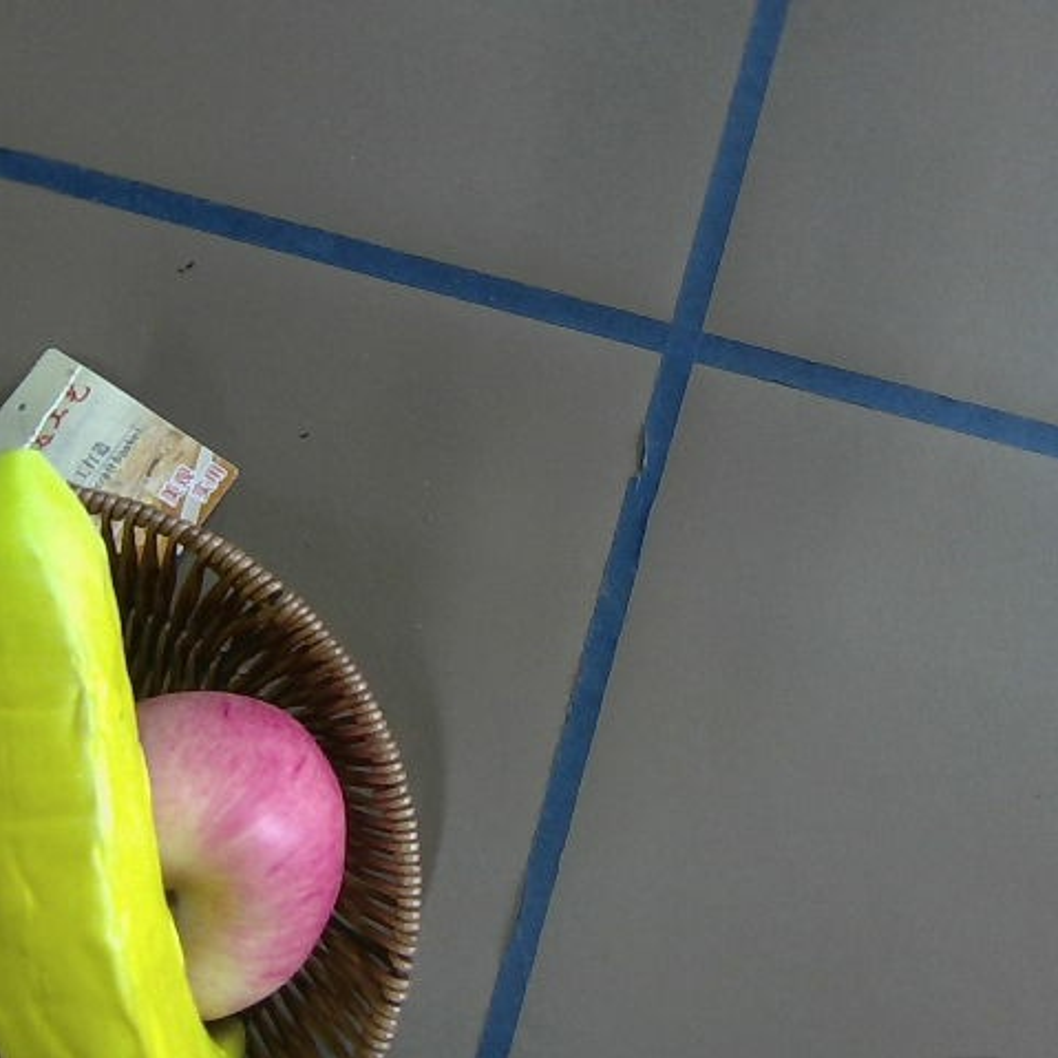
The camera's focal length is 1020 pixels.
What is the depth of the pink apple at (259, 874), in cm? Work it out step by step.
Real size ~ 7.5 cm
Opposite edges: (230, 694), (278, 988)
Size in pixels = sqrt((278 - 230)**2 + (988 - 694)**2) = 298 px
Depth = focal length * real size / size in pixels = 1020 * 7.5 / 298 = 25.7 cm
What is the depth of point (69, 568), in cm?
21.3
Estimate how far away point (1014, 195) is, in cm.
32.8
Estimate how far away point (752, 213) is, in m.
0.33
